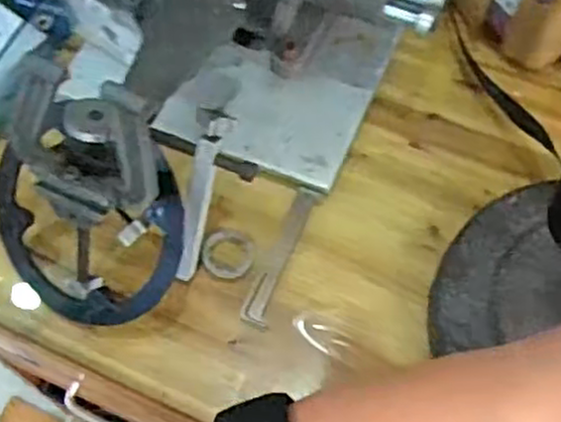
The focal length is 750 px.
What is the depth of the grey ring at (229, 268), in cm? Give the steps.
Endpoints: (200, 254), (255, 254)
Actual size ≈ 4.7 cm
Size in the image = 255 - 200 = 55 px
Distance from the camera = focal length · actual size / size in the image = 750 · 4.7 / 55 = 64.1 cm
